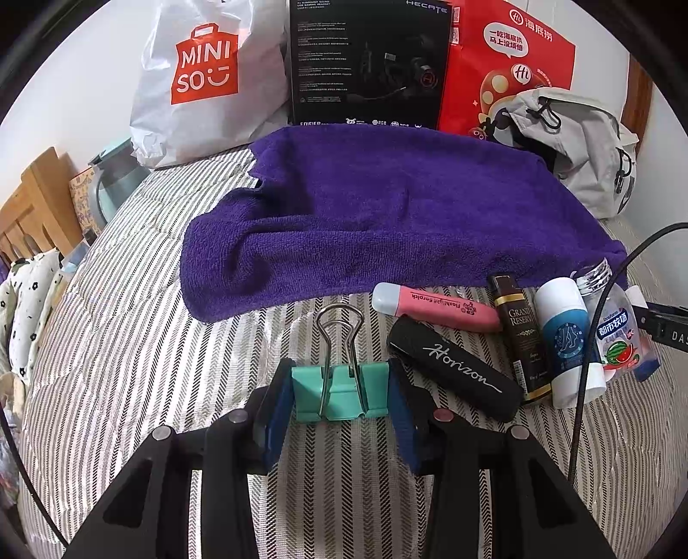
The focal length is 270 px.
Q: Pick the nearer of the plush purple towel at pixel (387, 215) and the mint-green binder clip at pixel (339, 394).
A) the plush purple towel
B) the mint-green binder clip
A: B
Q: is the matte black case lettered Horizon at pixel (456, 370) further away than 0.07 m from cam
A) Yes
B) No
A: A
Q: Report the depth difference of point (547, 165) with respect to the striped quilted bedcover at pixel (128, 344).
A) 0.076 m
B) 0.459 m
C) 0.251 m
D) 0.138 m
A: D
